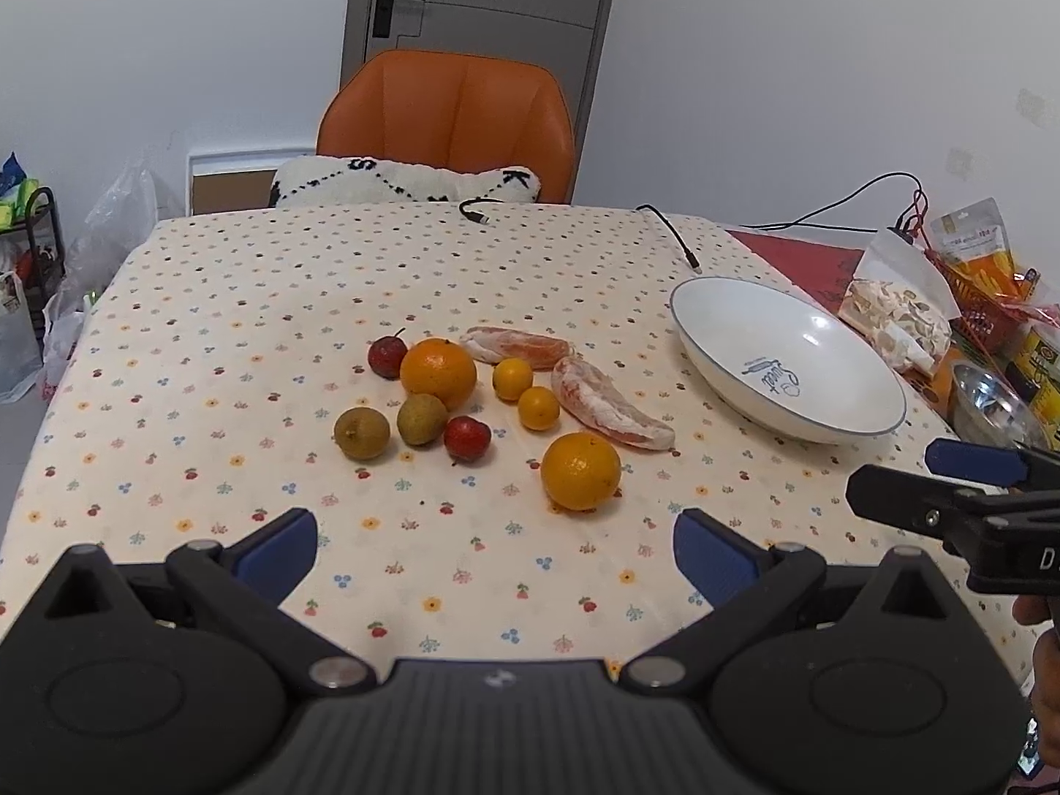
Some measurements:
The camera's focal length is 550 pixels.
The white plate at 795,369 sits 0.402 m from the camera.
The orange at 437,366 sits 0.290 m from the camera.
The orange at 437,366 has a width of 0.041 m.
